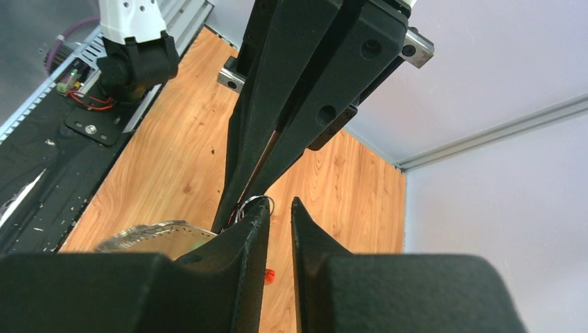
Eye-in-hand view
Estimate depth: the point at (514, 164). Use a full sentence.
From the look of it, the point at (514, 164) is 28.0 inches from the camera.
Estimate depth: the point at (225, 191). Use a full sentence.
From the look of it, the point at (225, 191) is 5.8 inches from the camera.
Estimate depth: the point at (130, 41). Use a full sentence.
From the look of it, the point at (130, 41) is 14.3 inches from the camera.
Estimate depth: the point at (238, 265). Use a full sentence.
From the look of it, the point at (238, 265) is 2.8 inches from the camera.
Estimate depth: the point at (506, 109). Use a full sentence.
From the look of it, the point at (506, 109) is 28.3 inches from the camera.
Estimate depth: the point at (202, 26). Use a full sentence.
From the look of it, the point at (202, 26) is 25.8 inches from the camera.
So how far away from us is the point at (281, 232) in this picture? Use a full sentence.
Along the camera's viewing axis, the point at (281, 232) is 23.4 inches out.
